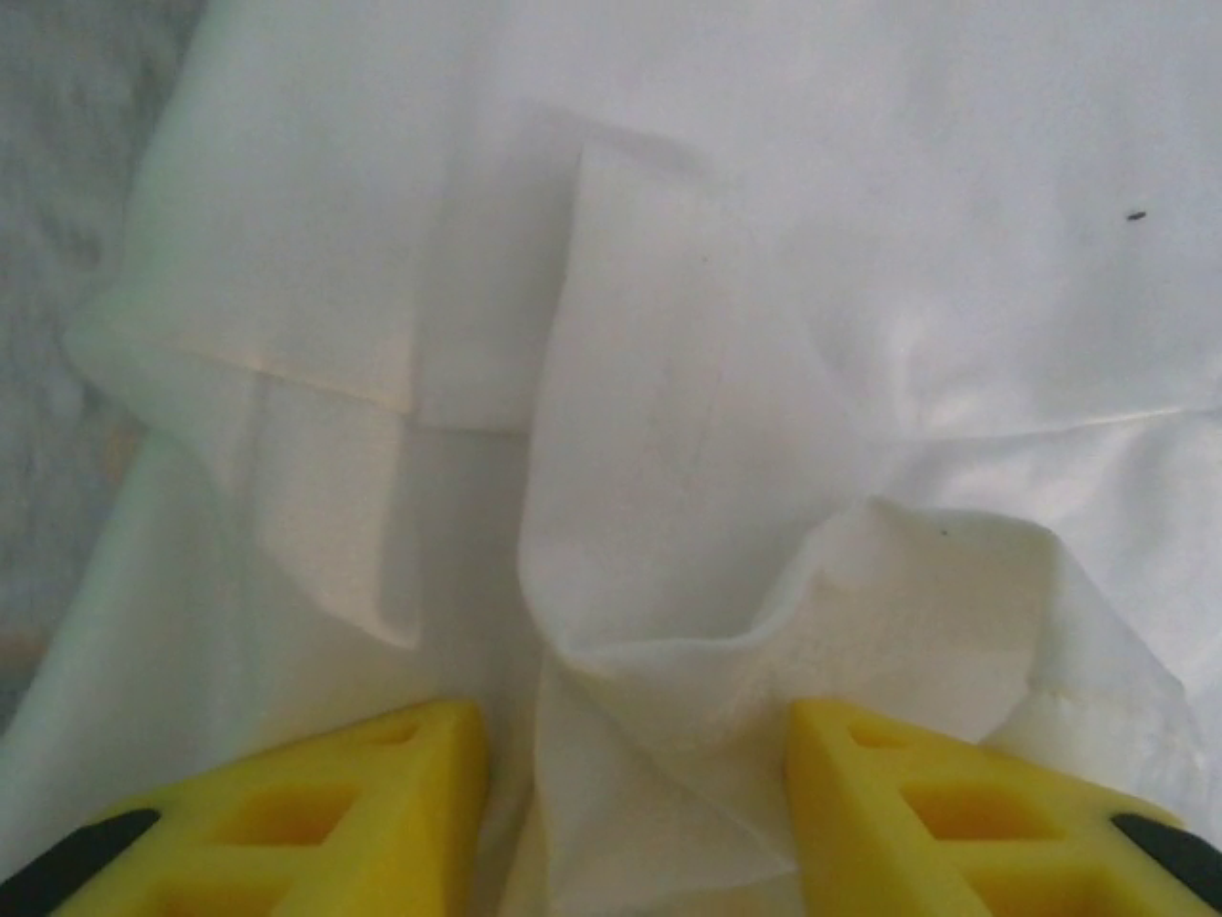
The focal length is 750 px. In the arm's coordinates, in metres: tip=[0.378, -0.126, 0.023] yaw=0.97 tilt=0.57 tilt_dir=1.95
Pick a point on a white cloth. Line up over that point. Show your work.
White cloth: pixel (783, 262)
Where the gripper would land: (630, 741)
Offset right in the image ≈ 0.024 m
Offset up in the image ≈ 0.062 m
Image right, in the arm's axes = (cos(yaw), sin(yaw)) = (cos(0.97), sin(0.97)) = (0.565, 0.825)
Image up, in the arm's axes = (-sin(yaw), cos(yaw)) = (-0.825, 0.565)
Move = offset right × image right + offset up × image up = 0.024 × (0.565, 0.825) + 0.062 × (-0.825, 0.565) = (-0.038, 0.055) m
New position = tip + move = (0.378, -0.126) + (-0.038, 0.055) = (0.340, -0.071) m
Distance to move = √((-0.038)² + 0.055²) = 0.067 m
Lined up before the move (within 0.02 m)? 0.067 ≥ 0.02, so no
